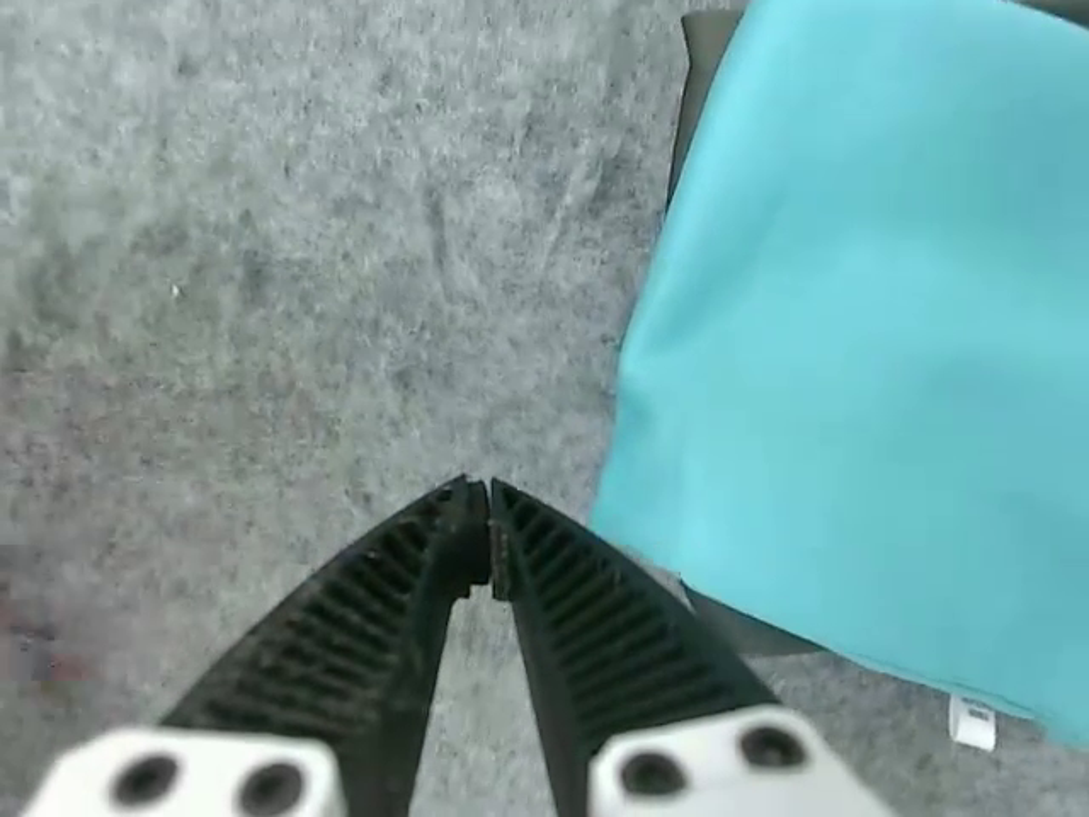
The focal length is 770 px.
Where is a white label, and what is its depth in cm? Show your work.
Pixel: (974, 724)
Edge pixels: (950, 717), (995, 730)
Span in pixels = √((995 - 950)² + (730 - 717)²) = 47 px
Real span ≈ 1.2 cm
Distance from the camera = focal length × real span / span in pixels = 770 × 1.2 / 47 = 19.7 cm
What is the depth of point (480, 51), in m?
0.190
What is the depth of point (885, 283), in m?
0.167
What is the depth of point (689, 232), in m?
0.171
